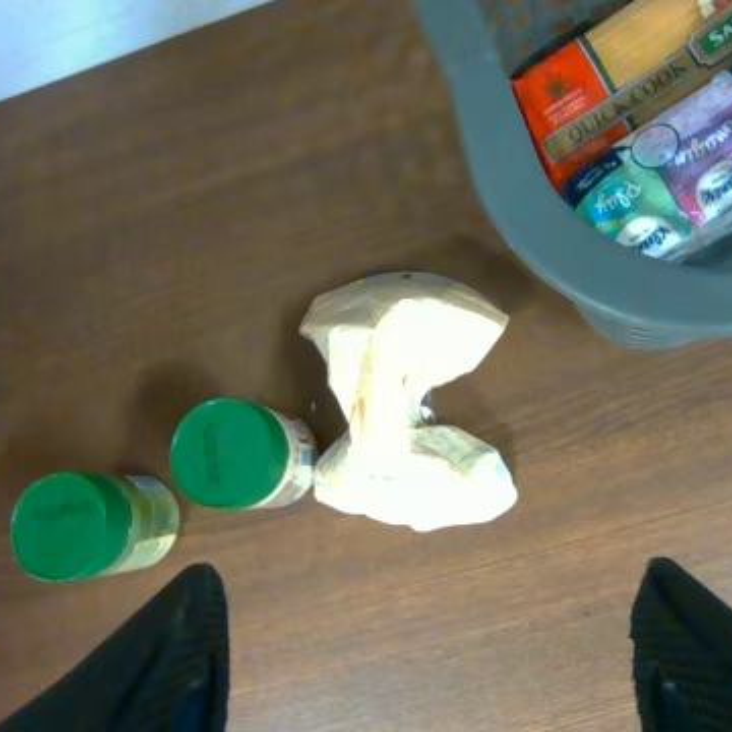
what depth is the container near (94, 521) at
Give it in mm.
394 millimeters or so.
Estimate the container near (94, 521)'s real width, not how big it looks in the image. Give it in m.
Probably around 0.061 meters.
